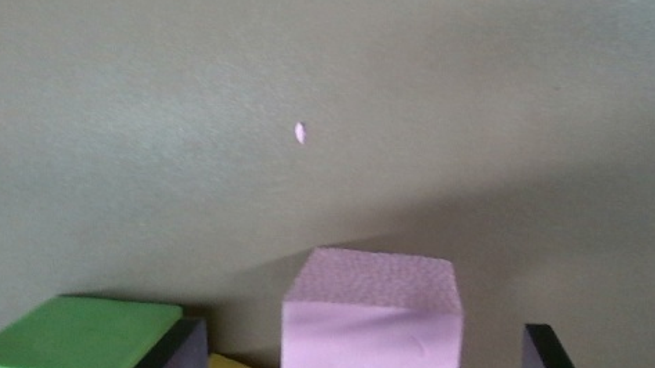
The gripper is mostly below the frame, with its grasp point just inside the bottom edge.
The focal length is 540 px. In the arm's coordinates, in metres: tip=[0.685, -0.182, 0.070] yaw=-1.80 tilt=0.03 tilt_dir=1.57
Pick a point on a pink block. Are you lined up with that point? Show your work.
Pink block: pixel (371, 318)
Where the gripper would land: (369, 329)
Offset right in the image ~ 0.000 m
Offset up in the image ~ 0.004 m
Image right, in the arm's axes = (cos(yaw), sin(yaw)) = (cos(-1.80), sin(-1.80)) = (-0.227, -0.974)
Image up, in the arm's axes = (-sin(yaw), cos(yaw)) = (0.974, -0.227)
Move = offset right * image right + offset up * image up = 0.000 * (-0.227, -0.974) + 0.004 * (0.974, -0.227) = (0.004, -0.001) m
Goal = tip + move = (0.685, -0.182) + (0.004, -0.001) = (0.689, -0.183) m
Distance to move = sqrt(0.004**2 + (-0.001)**2) = 0.004 m
Lined up (within 0.02 m)? 0.004 < 0.02, so yes
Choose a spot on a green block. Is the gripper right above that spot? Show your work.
Green block: pixel (76, 342)
Where the gripper would land: (369, 329)
Offset right in the image ~ -0.118 m
Offset up in the image ~ -0.015 m
Image right, in the arm's axes = (cos(yaw), sin(yaw)) = (cos(-1.80), sin(-1.80)) = (-0.227, -0.974)
Image up, in the arm's axes = (-sin(yaw), cos(yaw)) = (0.974, -0.227)
Move = offset right * image right + offset up * image up = -0.118 * (-0.227, -0.974) + (-0.015) * (0.974, -0.227) = (0.012, 0.118) m
Goal = tip + move = (0.685, -0.182) + (0.012, 0.118) = (0.697, -0.064) m
Distance to move = sqrt(0.012**2 + 0.118**2) = 0.119 m
Lined up (within 0.02 m)? 0.119 >= 0.02, so no
